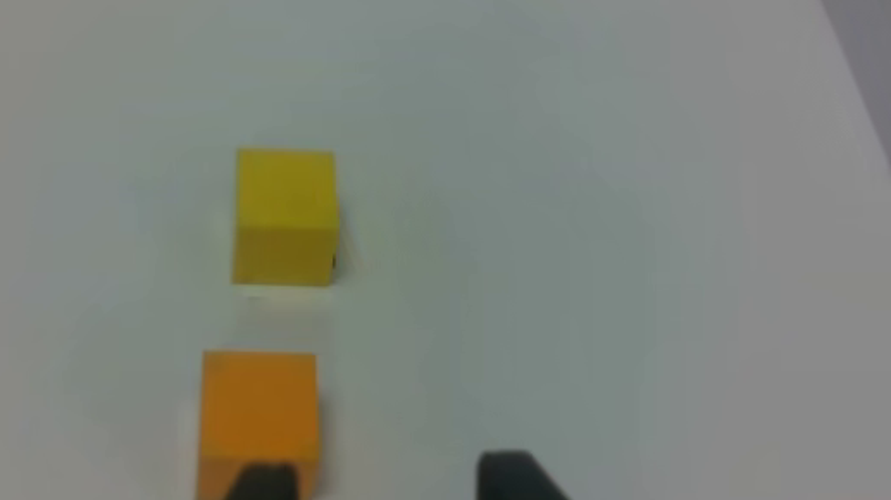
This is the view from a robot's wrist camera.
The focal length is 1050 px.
<question>If the hand sits mid-frame, which side of it, left or right, has less room to spare because of the orange cube near x=261, y=416? Return JSON.</question>
<answer>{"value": "left"}</answer>
<question>Does hugging the left side of the frame give more or less clearance from the yellow cube near x=288, y=206 than hugging the right side? Return JSON.</question>
<answer>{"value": "less"}</answer>
